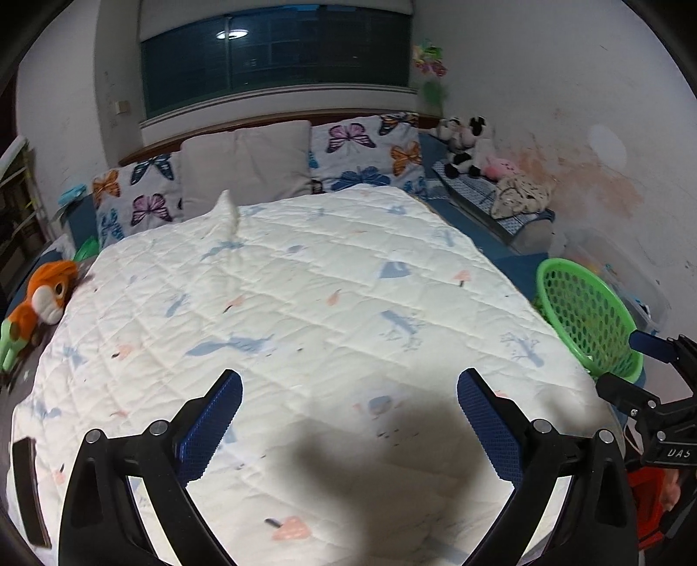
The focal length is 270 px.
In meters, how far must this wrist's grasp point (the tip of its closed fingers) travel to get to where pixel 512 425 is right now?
0.083

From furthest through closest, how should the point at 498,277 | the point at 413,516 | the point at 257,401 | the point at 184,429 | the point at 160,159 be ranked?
the point at 160,159
the point at 498,277
the point at 257,401
the point at 413,516
the point at 184,429

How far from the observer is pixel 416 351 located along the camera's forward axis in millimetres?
265

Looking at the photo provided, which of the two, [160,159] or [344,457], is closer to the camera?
[344,457]

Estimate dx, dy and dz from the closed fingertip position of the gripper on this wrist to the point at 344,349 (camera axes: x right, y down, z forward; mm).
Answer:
(-3, 19, 138)

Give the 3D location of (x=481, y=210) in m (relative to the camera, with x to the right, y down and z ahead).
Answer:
(0.609, -0.388, 1.073)

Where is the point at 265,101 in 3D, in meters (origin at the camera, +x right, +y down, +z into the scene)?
(-0.561, -1.339, 1.423)

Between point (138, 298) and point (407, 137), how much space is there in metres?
1.244

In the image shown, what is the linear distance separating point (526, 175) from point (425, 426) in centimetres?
129.7

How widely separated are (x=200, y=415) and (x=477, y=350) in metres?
0.269

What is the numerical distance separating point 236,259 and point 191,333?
0.470 feet

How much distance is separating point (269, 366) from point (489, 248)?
1019 millimetres

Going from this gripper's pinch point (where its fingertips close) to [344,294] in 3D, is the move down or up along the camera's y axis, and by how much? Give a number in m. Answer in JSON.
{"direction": "up", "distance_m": 0.037}

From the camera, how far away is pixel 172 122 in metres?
1.286

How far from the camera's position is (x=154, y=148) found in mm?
1011

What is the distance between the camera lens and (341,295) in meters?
0.327

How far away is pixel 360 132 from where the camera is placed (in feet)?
3.389

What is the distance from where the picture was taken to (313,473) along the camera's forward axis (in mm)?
177

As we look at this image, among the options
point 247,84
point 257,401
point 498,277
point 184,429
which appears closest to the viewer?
point 184,429

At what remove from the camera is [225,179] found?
960mm

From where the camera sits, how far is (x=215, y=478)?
164mm

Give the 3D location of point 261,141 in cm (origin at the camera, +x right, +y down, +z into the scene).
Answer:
(-36.3, -64.8, 95.1)

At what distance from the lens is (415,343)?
273 millimetres

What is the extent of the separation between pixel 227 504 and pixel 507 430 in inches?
8.19

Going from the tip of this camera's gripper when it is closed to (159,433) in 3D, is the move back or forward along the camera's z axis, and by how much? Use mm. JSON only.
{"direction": "back", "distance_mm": 71}

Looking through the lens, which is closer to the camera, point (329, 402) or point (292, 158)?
point (329, 402)

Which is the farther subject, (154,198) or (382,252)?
(154,198)
